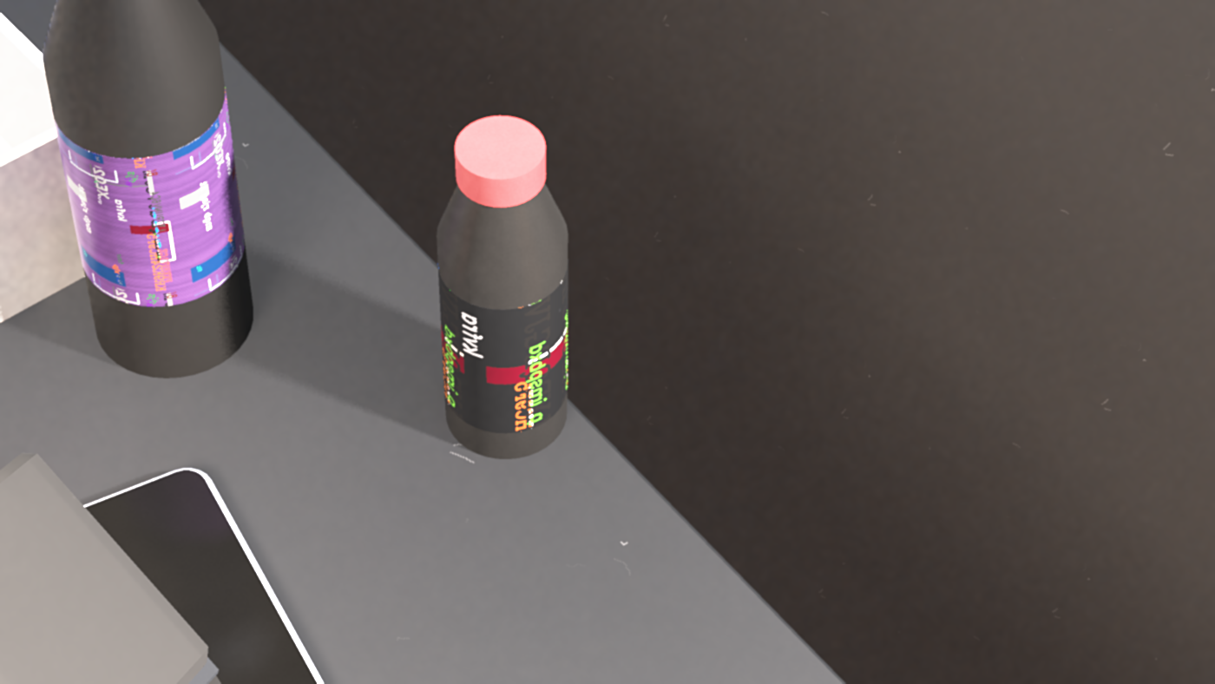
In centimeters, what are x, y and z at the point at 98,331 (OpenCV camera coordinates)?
(-19.1, -0.4, 98.8)

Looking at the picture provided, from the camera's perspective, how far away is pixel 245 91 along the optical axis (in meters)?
1.09

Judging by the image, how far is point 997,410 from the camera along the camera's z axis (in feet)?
4.18

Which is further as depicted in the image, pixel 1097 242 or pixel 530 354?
pixel 1097 242

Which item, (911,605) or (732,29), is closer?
(732,29)

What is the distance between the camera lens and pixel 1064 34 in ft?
3.59

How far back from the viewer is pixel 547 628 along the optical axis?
913 mm

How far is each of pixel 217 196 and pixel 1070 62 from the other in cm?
37.7

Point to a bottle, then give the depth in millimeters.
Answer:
[503, 294], 895 millimeters

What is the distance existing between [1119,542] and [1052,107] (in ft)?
0.76

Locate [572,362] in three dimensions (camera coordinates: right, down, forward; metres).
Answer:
(-0.022, 0.013, 1.660)

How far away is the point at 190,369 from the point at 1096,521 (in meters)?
0.47

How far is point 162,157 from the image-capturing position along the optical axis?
2.959ft

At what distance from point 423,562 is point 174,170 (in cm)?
16.2

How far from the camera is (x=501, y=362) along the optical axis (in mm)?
922

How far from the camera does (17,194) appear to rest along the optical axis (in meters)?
0.97

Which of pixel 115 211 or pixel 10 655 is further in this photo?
pixel 115 211

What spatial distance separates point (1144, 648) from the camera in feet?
4.15
